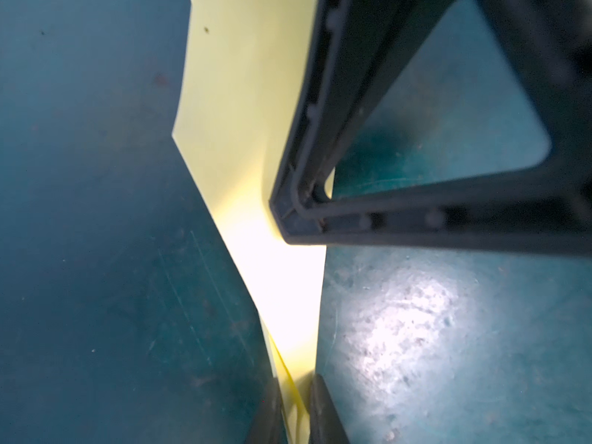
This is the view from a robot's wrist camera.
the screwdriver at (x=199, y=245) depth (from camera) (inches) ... Can't see any screwdriver.
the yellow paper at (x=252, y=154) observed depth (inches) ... 4
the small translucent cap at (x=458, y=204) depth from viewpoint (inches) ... No small translucent cap in this image.
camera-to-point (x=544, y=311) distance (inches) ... 4
